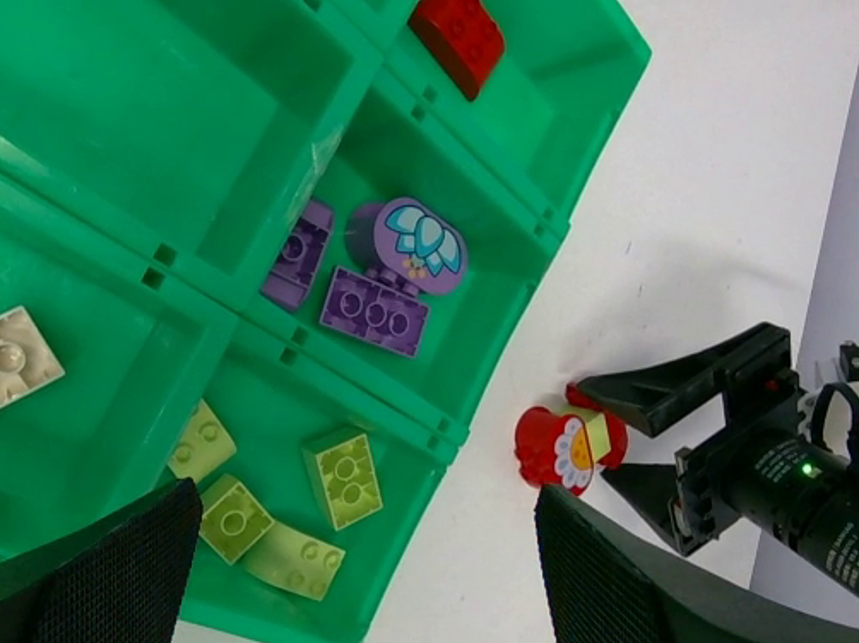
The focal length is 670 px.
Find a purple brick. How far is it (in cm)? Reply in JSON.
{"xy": [365, 310], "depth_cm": 35.5}
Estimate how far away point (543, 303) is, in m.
0.455
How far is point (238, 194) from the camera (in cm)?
30.4
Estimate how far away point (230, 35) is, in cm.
28.6
